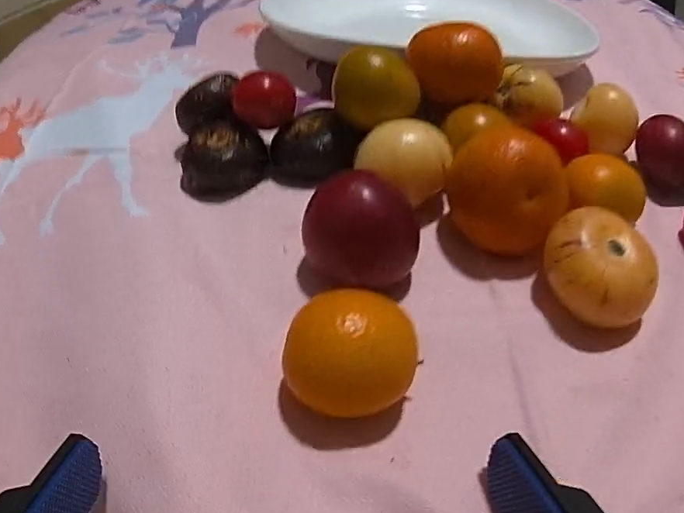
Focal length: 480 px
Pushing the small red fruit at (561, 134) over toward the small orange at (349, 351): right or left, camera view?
left
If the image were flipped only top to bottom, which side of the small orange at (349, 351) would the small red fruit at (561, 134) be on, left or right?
right
